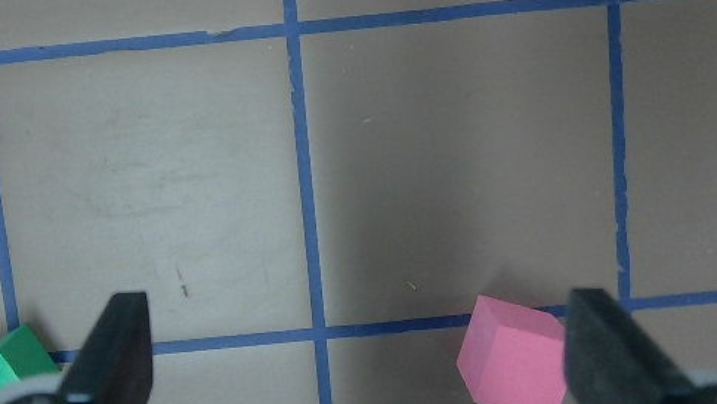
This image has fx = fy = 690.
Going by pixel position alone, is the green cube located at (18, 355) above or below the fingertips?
below
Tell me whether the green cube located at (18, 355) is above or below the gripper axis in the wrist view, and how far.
0.19 m down
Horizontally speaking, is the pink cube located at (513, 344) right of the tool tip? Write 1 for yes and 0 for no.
1
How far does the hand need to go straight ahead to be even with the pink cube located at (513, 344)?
approx. 0.28 m
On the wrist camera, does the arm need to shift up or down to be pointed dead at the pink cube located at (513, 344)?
down
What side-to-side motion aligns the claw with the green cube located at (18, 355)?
0.23 m left
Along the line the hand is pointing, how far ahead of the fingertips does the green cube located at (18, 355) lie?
approx. 0.31 m
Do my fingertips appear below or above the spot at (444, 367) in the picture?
above
